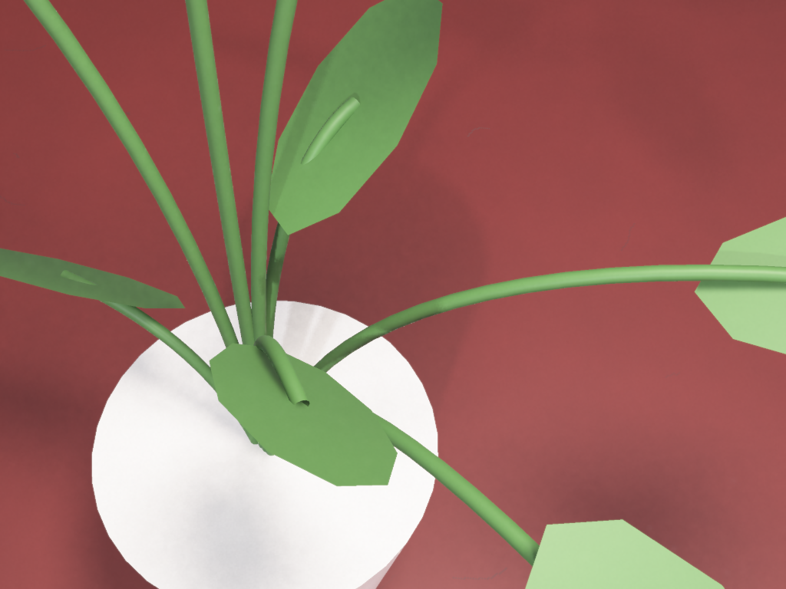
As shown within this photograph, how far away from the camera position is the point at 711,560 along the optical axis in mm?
441

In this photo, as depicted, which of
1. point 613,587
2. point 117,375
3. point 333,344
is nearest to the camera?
point 613,587

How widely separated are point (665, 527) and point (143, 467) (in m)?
0.231

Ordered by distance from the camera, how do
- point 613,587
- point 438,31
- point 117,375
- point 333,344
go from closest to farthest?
point 613,587
point 438,31
point 333,344
point 117,375

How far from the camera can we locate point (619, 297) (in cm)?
51.4

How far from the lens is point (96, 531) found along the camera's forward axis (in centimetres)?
44.1

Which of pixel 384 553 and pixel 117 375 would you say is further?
pixel 117 375

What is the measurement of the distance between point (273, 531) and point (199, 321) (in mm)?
86

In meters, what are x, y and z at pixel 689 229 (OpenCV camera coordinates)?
(0.155, -0.034, 0.538)

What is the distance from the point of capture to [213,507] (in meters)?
0.338

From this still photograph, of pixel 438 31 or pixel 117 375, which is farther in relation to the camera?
pixel 117 375

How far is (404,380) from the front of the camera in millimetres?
366

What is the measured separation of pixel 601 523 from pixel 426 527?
10.34 inches

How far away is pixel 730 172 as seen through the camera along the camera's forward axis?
561 mm

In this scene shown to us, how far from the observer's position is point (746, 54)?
612 millimetres

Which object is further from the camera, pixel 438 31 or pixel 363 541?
pixel 363 541

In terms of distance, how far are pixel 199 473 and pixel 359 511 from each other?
0.055m

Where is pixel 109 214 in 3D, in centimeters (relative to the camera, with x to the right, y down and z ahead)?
(-14.7, -4.2, 53.5)

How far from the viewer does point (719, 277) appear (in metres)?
0.241

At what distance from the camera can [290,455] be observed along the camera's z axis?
0.192m

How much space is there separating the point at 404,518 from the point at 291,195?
0.427ft

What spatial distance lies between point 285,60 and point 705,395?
33.7 centimetres

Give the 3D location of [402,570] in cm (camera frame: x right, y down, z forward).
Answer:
(0.4, 11.6, 43.5)
